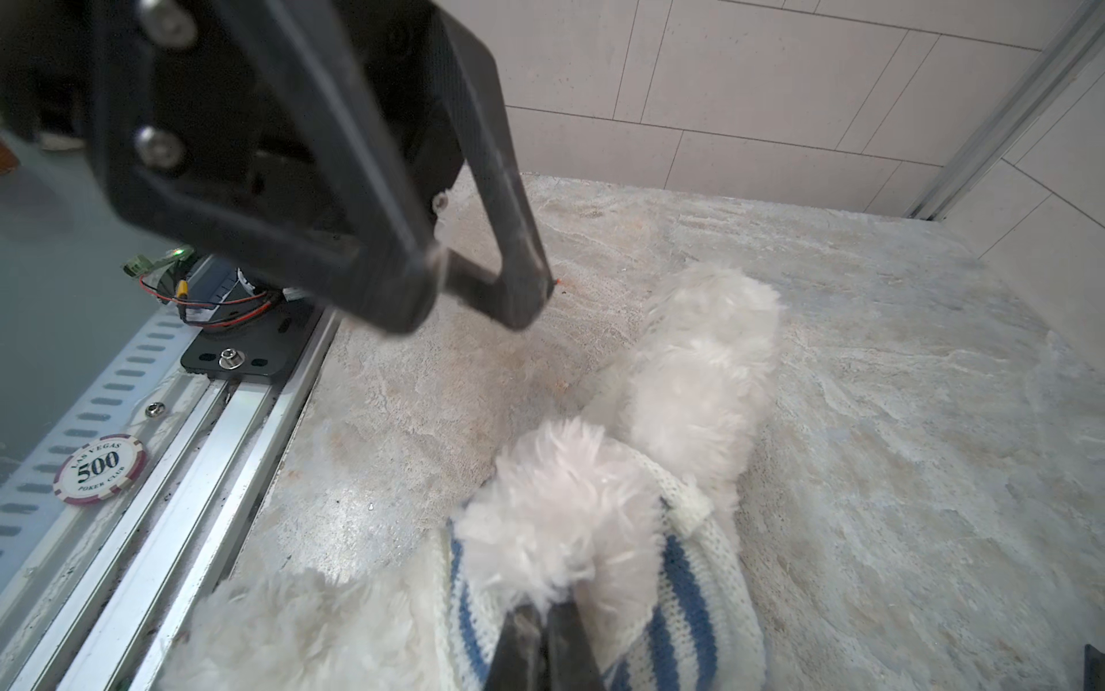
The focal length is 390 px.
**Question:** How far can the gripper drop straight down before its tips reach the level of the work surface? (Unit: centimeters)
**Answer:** 13.4 cm

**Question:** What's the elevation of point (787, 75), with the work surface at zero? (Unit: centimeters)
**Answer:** 10.9 cm

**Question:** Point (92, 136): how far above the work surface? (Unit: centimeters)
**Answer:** 20.1 cm

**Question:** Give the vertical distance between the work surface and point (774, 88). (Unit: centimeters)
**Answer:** 9.6 cm

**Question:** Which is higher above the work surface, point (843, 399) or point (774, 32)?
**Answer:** Point (774, 32)

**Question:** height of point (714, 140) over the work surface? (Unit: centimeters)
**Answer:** 3.4 cm

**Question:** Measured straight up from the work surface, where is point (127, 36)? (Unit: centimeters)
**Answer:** 21.4 cm

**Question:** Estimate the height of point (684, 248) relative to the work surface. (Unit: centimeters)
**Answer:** 0.0 cm

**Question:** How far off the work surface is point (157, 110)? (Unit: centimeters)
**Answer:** 20.6 cm

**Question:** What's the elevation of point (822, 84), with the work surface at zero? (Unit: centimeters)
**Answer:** 10.6 cm

